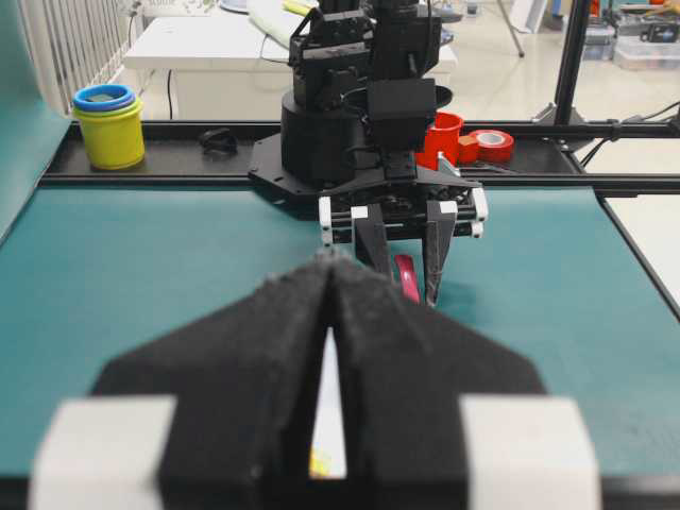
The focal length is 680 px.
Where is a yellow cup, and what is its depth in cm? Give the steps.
Location: (109, 128)
Opposite edges: (108, 112), (117, 169)
Size in pixels = sqrt((117 - 108)**2 + (169 - 112)**2) = 58 px
Actual size ~ 7.1 cm
Distance = focal length * actual size / size in pixels = 680 * 7.1 / 58 = 83.2 cm
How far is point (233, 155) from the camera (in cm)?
85.9
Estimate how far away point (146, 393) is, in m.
0.063
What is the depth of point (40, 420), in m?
0.486
